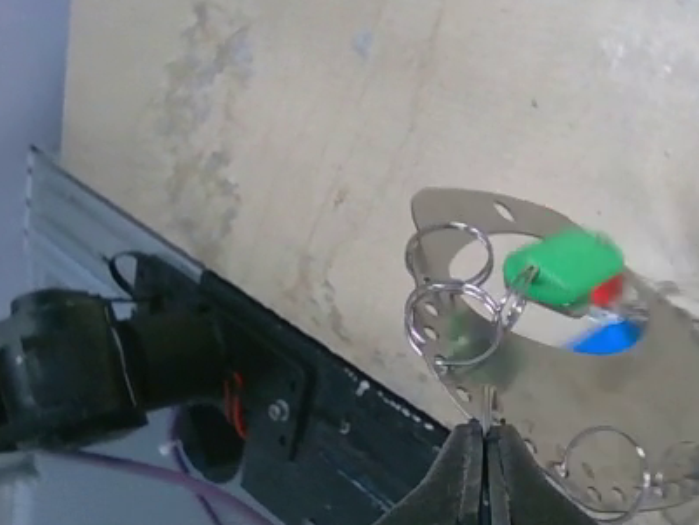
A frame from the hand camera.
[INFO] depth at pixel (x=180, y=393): 20.0 inches
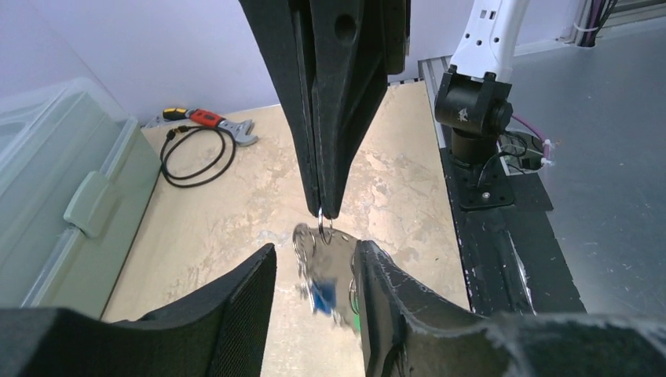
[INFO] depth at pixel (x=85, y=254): 18.5 inches
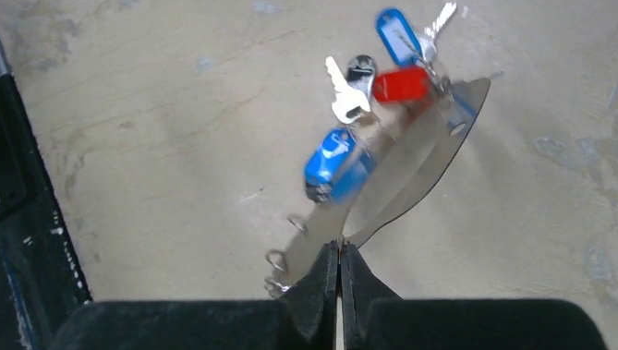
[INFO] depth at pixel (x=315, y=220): 11.8 inches
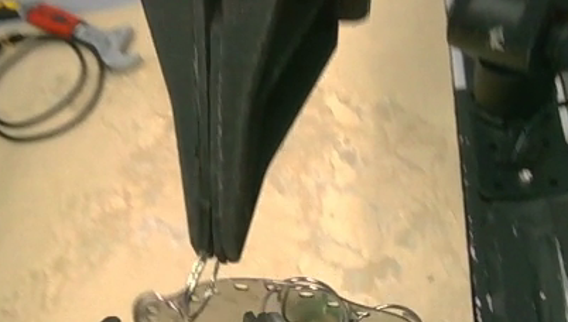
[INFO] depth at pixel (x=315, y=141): 23.2 inches
